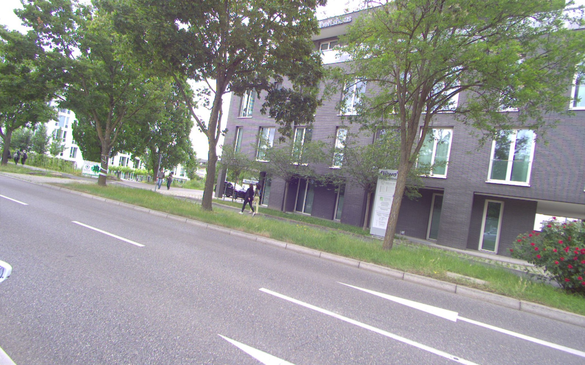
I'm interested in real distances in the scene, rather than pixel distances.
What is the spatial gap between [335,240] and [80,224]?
669 centimetres

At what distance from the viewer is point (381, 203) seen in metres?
13.7

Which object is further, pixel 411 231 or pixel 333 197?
pixel 333 197

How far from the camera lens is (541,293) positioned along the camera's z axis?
18.9 ft

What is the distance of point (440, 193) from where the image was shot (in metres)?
17.5

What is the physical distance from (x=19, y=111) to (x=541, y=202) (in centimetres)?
3789

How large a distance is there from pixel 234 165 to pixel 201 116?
8.00m

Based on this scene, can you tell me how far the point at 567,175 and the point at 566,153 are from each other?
3.09ft

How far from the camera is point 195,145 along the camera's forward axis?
39.1 meters

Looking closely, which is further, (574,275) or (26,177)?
(26,177)

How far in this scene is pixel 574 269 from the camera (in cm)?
613

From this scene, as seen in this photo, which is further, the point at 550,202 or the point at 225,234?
the point at 550,202

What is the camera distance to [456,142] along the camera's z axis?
51.9 ft

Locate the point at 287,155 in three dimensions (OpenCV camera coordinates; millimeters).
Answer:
(-393, -2125, 18915)

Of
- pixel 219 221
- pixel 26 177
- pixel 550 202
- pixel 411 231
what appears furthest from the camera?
pixel 26 177

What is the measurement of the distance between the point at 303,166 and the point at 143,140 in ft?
75.6

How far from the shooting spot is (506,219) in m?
15.4

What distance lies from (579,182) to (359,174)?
30.5 feet

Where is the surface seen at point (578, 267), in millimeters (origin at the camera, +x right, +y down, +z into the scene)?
(5862, 1522, 6200)

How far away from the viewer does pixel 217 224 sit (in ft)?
31.2

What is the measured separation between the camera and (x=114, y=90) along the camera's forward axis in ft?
55.3

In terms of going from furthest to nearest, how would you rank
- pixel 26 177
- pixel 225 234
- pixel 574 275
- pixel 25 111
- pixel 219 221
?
pixel 25 111
pixel 26 177
pixel 219 221
pixel 225 234
pixel 574 275

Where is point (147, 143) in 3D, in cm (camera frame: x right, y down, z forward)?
(-1666, -514, 3415)
